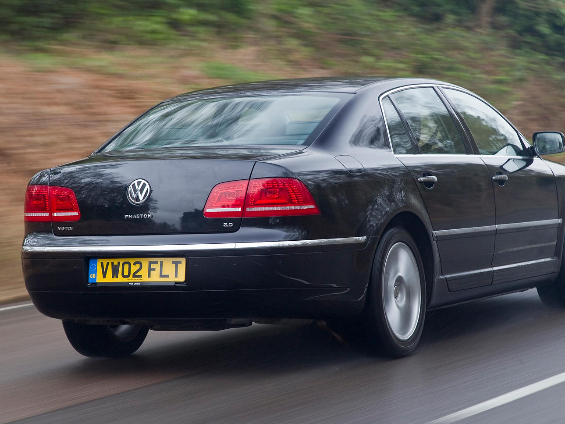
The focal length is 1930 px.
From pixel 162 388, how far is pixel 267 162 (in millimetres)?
1279

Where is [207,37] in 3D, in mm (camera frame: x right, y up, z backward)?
(-1552, 3624, -40256)

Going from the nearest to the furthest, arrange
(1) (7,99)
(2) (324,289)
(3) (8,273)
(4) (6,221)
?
(2) (324,289) < (3) (8,273) < (4) (6,221) < (1) (7,99)

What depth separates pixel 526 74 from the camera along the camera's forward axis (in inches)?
2324

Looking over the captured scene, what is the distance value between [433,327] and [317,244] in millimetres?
3474

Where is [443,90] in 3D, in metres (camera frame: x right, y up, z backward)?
(1.08, 0.81, -12.95)

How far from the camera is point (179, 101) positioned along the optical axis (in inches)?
476

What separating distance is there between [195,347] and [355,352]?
1255 millimetres

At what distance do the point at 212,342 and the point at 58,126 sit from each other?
15062 mm

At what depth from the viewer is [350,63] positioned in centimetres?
4673

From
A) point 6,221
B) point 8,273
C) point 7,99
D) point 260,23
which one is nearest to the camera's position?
point 8,273

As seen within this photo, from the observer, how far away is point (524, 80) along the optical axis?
190 feet

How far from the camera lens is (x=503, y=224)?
1272 cm

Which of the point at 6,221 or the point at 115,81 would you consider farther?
the point at 115,81

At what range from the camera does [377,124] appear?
36.7 ft

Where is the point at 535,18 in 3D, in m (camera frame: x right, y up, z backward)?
(8.64, 6.62, -65.92)

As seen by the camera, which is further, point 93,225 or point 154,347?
point 154,347

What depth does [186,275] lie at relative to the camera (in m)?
9.50

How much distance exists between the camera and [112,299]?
974 cm

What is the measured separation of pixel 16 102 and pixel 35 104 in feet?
1.67

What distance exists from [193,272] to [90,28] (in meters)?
27.2

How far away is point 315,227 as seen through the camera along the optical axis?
966 centimetres

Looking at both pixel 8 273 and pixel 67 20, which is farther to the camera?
pixel 67 20
